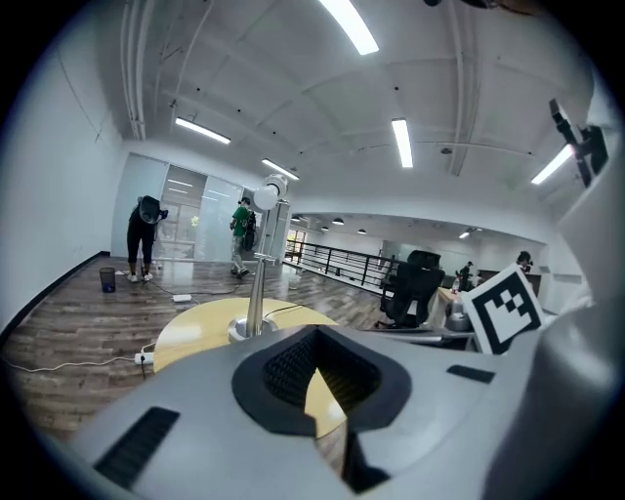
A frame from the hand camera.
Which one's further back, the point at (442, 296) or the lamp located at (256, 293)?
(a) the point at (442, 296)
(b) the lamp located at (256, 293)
a
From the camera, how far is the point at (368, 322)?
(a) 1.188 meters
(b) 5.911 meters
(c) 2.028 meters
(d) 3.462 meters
c
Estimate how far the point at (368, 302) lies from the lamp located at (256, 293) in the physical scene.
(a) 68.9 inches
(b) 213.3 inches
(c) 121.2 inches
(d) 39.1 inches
c
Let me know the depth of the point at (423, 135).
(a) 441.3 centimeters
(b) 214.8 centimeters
b
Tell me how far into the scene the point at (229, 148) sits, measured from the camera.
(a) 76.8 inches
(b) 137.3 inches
b
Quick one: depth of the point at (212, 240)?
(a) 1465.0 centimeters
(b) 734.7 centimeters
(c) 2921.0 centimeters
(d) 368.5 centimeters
d
